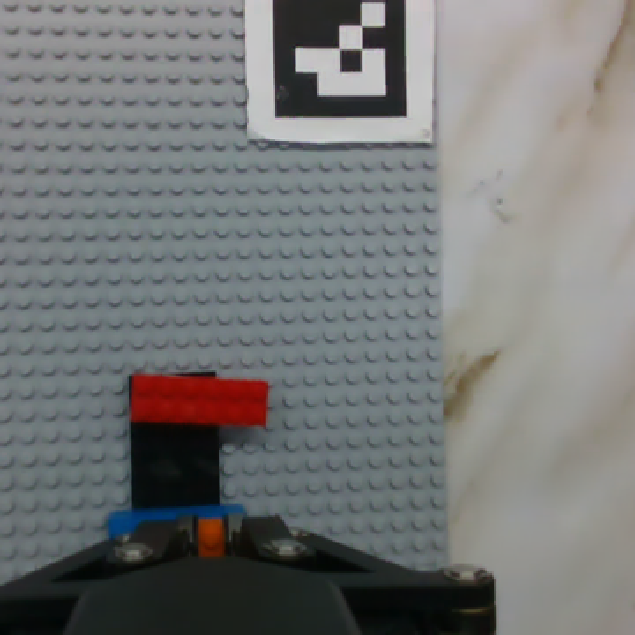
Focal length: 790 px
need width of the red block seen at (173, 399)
16 mm
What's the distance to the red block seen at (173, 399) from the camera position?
277 mm
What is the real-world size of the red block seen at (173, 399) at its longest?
48 mm
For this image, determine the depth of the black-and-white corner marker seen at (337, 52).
295 mm
